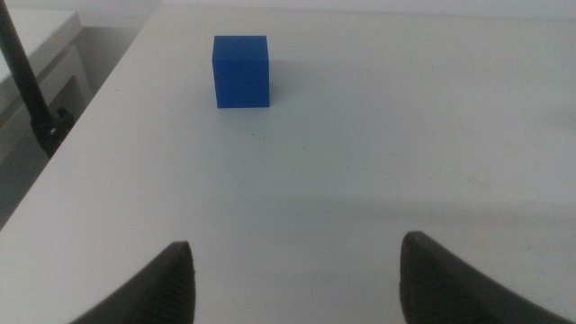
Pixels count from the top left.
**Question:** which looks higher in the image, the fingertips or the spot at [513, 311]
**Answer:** the fingertips

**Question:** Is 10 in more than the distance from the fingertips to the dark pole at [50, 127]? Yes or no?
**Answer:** no

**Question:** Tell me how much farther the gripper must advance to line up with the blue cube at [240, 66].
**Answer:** approx. 27 cm

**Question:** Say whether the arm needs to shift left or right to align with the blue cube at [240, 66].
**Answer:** left

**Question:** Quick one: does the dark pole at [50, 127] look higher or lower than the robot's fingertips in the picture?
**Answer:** higher

